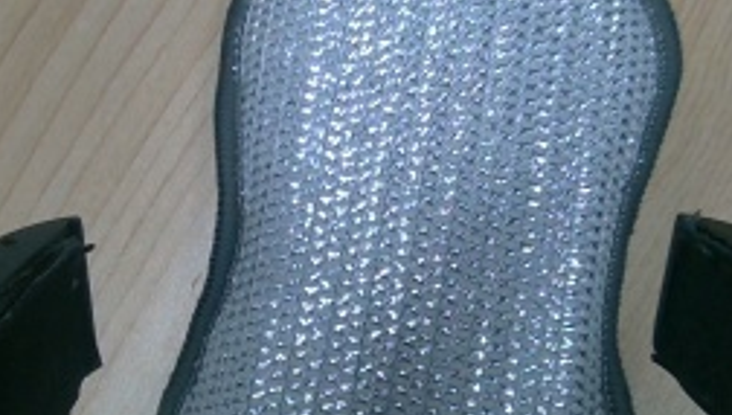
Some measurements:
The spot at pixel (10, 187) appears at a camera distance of 14.8 cm.
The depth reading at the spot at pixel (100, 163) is 14.9 cm.
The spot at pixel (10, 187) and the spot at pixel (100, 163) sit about 2.4 cm from each other.
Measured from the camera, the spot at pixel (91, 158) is 14.9 cm away.
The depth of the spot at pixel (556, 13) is 13.4 cm.
